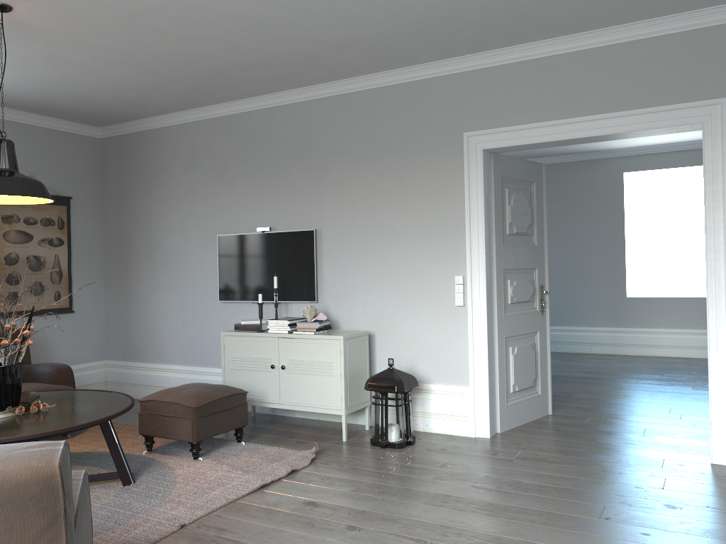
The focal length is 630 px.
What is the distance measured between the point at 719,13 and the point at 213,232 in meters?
4.21

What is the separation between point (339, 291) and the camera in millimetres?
5114

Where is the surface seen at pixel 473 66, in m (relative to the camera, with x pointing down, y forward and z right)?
(-1.45, 4.51, 0.80)

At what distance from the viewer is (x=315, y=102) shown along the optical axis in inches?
205

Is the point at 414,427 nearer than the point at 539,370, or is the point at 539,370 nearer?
the point at 414,427

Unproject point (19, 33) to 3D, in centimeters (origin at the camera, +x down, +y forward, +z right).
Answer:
(-145, 388, -212)

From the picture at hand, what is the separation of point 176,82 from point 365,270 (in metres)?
2.10

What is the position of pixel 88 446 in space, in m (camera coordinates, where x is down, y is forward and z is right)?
(1.28, 4.50, -1.96)

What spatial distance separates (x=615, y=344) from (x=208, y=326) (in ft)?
18.0

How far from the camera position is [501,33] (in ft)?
13.4

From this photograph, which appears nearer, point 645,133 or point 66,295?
point 645,133

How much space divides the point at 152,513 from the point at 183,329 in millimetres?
2899

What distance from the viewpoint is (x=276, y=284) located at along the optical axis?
198 inches

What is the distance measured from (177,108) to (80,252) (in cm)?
181

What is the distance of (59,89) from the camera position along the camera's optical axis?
5.06 meters

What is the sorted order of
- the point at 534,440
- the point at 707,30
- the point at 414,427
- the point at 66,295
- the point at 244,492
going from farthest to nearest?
the point at 66,295
the point at 414,427
the point at 534,440
the point at 707,30
the point at 244,492

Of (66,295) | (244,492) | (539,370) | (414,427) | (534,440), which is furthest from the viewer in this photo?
(66,295)

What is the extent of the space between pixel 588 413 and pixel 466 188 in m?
2.18

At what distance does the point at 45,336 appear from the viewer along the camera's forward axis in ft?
19.4

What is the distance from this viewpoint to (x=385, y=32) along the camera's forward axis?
4.00m

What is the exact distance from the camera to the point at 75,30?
12.6 ft

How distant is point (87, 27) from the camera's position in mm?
3805

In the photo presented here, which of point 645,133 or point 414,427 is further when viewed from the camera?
point 414,427
